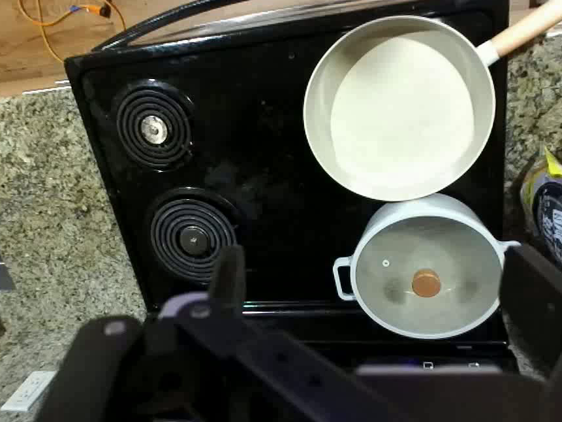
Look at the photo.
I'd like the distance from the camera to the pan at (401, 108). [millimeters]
783 mm
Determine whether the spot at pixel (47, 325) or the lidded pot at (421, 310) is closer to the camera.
the lidded pot at (421, 310)
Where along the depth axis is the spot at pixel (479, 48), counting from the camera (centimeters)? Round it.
68 cm
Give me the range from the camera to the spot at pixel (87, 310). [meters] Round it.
1.20 m
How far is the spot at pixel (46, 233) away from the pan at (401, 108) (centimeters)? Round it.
85 cm
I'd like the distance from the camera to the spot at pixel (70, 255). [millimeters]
1141 mm
